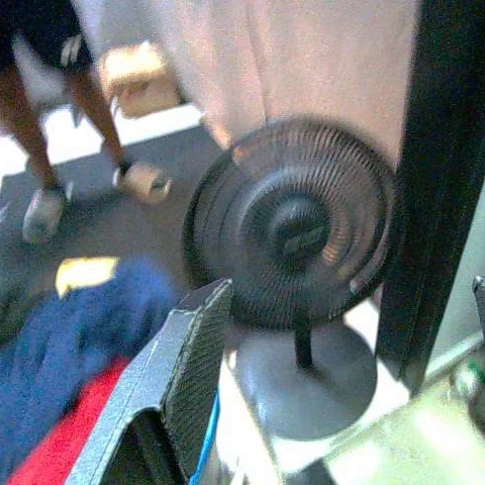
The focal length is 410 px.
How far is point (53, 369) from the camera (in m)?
0.356
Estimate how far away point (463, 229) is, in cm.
58.7
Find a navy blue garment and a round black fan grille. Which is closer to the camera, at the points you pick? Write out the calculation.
Navy blue garment: pixel (26, 386), depth ≈ 35.9 cm
Round black fan grille: pixel (289, 216), depth ≈ 54.1 cm
Comparison: 35.9 < 54.1
Answer: navy blue garment
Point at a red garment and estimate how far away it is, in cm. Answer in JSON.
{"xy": [49, 464], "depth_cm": 30.5}
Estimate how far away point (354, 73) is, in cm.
73.3
